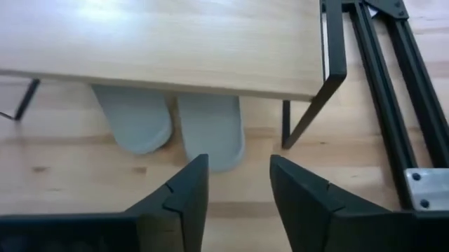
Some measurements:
[request] In the direction the gripper is pointing, how far off is the grey slide at [135, 108] in centimeters? Roughly is fine.
[reply] To be level with the grey slide at [135, 108], the gripper must still advance 21 centimetres.
